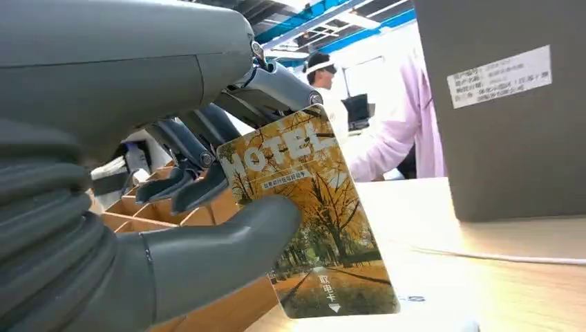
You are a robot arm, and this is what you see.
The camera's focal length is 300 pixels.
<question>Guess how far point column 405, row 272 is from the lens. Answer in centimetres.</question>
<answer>about 25.8 centimetres</answer>
